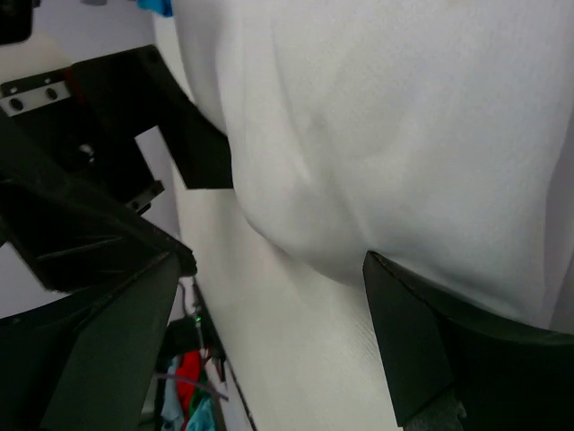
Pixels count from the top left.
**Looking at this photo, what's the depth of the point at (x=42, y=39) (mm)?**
About 205 millimeters.

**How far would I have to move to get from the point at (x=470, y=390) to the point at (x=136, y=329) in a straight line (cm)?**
About 9.1 centimeters, straight-line.

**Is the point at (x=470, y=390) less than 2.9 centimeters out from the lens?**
no

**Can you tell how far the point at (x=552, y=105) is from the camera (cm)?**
I'd say 7.9 centimeters.

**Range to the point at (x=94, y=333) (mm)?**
Around 84 millimeters.

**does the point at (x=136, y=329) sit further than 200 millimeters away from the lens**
no

